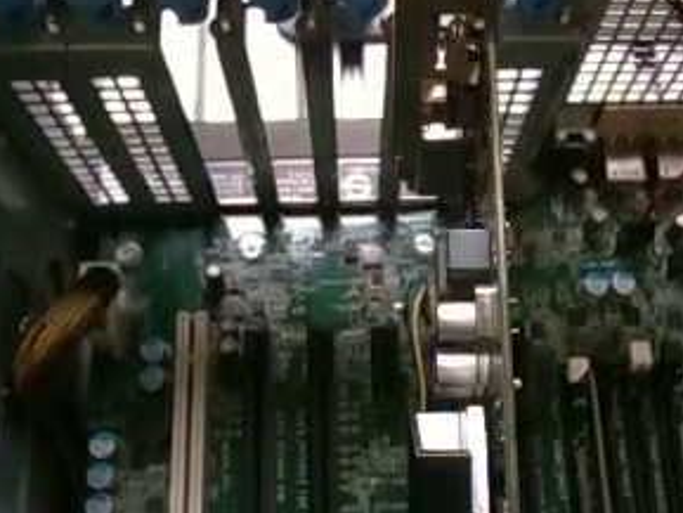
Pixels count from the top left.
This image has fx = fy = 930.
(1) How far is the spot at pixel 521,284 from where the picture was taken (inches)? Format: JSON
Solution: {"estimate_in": 12.3}
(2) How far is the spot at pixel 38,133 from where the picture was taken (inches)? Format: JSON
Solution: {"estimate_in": 10.2}
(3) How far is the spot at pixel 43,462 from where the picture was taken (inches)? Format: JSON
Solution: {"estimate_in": 11.0}
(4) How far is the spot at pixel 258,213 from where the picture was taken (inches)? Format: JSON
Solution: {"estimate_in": 12.6}
